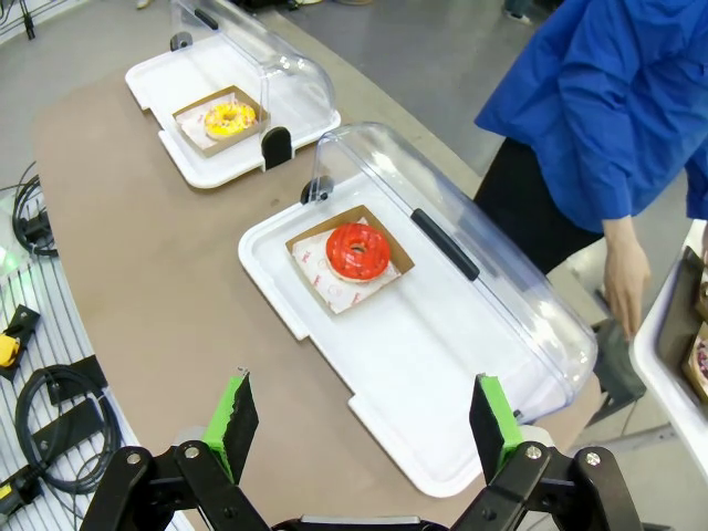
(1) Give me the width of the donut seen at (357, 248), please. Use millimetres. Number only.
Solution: 90
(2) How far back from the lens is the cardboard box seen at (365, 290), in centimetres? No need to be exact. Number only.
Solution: 57
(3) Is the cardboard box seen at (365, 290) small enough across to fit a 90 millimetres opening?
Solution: no
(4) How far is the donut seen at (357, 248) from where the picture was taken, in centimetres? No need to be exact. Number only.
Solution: 57
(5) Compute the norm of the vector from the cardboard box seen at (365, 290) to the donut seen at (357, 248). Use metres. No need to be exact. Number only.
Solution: 0.06
